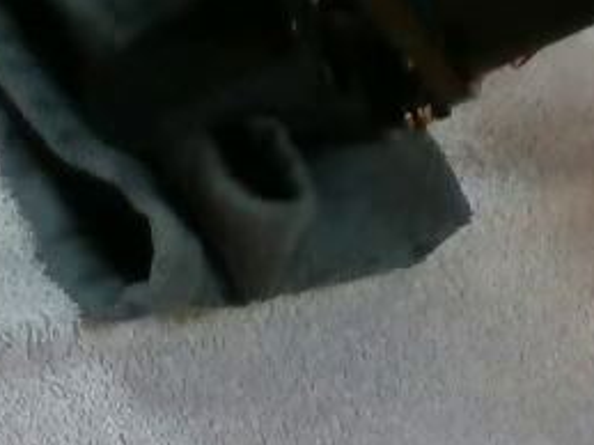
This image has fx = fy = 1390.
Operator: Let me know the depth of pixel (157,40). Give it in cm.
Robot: 37.0
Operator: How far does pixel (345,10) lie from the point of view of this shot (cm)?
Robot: 32.4
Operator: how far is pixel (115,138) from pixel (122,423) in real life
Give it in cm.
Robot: 8.0
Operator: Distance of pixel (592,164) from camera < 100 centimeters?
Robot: Yep
